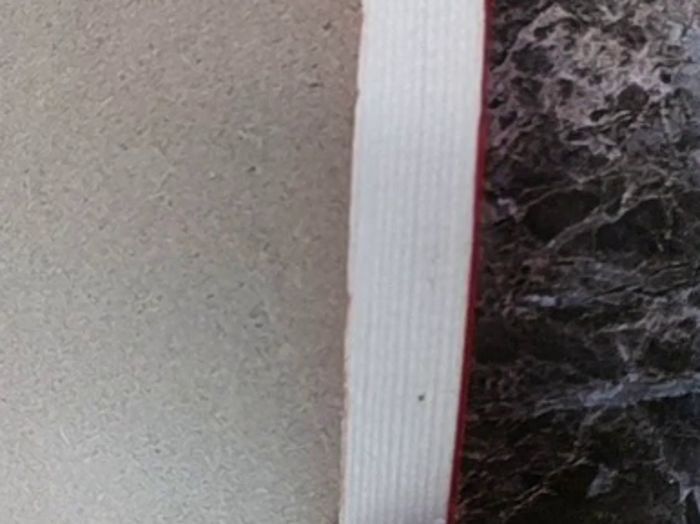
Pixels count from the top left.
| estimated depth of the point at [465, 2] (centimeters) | 8.4 |
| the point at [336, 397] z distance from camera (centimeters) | 9.8 |
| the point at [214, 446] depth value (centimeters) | 10.5 |
